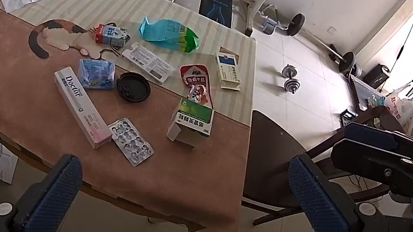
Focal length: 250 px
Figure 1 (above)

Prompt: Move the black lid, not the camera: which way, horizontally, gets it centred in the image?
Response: right

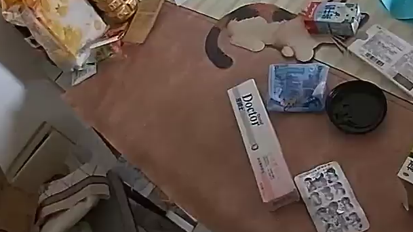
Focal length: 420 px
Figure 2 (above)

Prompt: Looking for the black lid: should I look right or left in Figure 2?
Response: right

